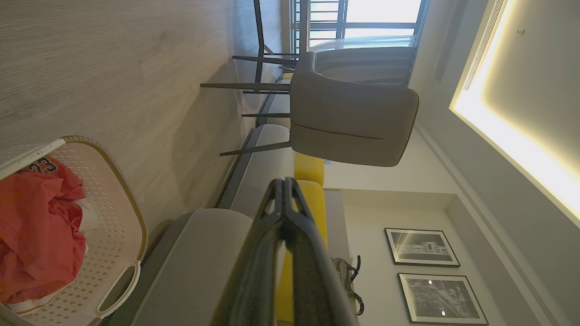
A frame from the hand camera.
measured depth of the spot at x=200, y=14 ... 93.9 centimetres.
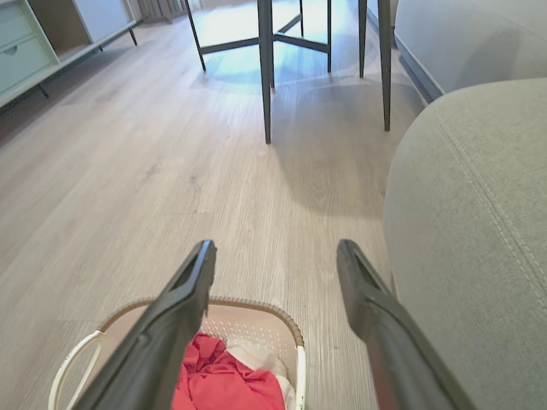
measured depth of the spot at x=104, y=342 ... 42.0 centimetres.
